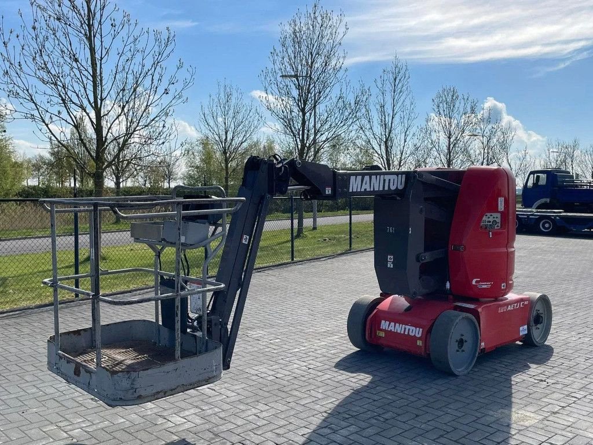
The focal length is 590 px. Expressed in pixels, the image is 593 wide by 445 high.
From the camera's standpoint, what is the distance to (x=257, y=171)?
524 centimetres

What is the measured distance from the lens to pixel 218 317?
16.8 ft

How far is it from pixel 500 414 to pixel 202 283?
298 cm

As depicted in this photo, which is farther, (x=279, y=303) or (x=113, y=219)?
(x=113, y=219)

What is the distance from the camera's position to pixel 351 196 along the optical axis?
235 inches

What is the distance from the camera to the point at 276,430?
16.5 ft

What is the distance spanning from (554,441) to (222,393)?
307 cm

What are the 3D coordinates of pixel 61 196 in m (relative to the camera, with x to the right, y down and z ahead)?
(-8.50, -0.93, 21.28)

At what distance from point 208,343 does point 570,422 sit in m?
3.26

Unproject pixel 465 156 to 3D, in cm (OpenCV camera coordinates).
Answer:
(957, -371, 3328)

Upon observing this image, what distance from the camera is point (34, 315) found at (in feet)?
30.7

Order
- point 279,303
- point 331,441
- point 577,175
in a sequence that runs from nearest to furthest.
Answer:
point 331,441
point 279,303
point 577,175

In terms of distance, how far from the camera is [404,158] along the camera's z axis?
1142 inches

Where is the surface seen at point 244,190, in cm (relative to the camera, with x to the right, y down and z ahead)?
(-47, -29, 529)

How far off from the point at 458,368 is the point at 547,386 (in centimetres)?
92

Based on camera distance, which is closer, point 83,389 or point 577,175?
point 83,389

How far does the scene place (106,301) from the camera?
4.06 meters

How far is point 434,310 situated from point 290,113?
51.7ft

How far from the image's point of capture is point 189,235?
4.62 meters

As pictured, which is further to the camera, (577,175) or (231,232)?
(577,175)

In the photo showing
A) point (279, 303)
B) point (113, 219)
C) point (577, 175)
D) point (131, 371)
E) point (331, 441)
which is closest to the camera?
point (131, 371)

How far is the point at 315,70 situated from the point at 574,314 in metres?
14.1

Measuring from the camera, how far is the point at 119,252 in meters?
17.0
